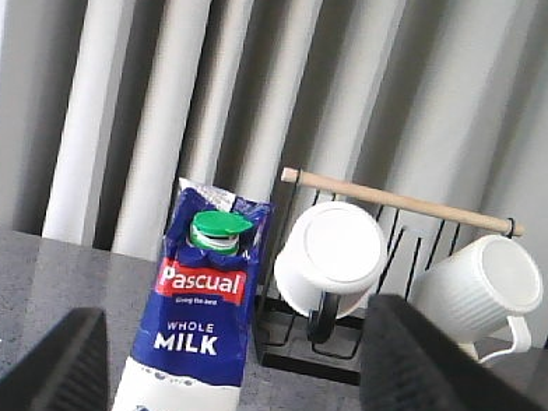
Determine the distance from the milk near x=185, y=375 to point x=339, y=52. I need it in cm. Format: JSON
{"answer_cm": 50.5}

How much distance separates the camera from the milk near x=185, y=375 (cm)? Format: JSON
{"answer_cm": 39.3}

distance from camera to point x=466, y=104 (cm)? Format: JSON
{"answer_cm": 79.9}

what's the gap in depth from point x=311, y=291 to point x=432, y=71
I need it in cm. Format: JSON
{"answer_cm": 18.7}

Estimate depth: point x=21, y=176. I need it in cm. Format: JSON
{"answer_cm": 79.6}

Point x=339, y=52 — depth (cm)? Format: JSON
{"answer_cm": 79.7}

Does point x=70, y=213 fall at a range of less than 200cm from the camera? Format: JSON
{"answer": true}

